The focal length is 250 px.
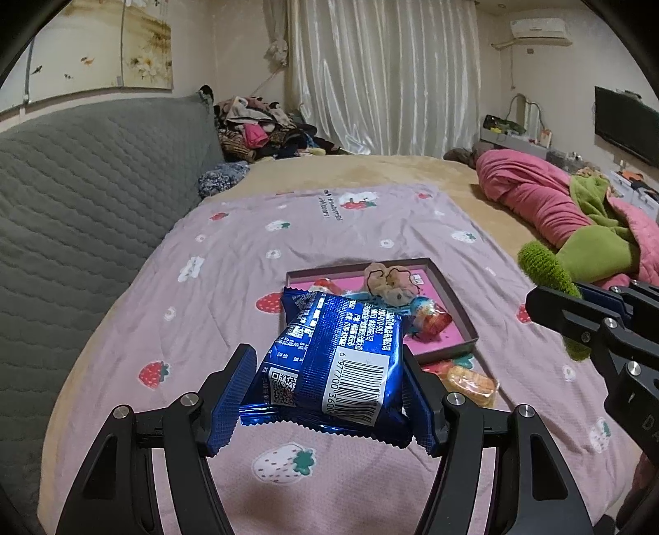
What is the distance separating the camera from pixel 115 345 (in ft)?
1.21

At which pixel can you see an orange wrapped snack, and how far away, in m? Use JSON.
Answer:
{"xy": [472, 383], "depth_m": 0.290}

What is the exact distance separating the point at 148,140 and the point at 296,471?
3.671ft

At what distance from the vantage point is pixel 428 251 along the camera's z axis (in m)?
0.58

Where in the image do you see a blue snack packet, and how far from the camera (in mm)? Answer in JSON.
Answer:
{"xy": [342, 362], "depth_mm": 95}

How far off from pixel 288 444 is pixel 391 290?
0.990 ft

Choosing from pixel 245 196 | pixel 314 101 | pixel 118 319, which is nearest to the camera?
pixel 118 319

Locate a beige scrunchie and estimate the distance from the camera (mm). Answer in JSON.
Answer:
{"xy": [391, 282], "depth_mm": 460}

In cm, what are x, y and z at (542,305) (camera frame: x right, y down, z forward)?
(10.7, 1.1, 9.0)

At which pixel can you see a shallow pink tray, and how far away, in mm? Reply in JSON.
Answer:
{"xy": [443, 288], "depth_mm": 468}

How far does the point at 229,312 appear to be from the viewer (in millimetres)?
459

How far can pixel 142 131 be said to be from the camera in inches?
26.06

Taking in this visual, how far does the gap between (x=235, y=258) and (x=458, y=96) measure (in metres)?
3.12

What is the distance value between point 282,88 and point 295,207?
210.8 cm

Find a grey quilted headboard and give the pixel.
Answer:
[82, 198]

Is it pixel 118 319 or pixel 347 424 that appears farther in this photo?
pixel 118 319

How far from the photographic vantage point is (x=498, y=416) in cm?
6.5

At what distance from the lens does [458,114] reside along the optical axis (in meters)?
2.21

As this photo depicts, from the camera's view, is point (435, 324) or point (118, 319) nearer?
point (435, 324)

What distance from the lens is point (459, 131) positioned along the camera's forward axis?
7.694 feet

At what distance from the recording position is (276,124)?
1.65 m

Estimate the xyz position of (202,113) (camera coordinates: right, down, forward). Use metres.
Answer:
(-0.761, -1.048, 1.192)
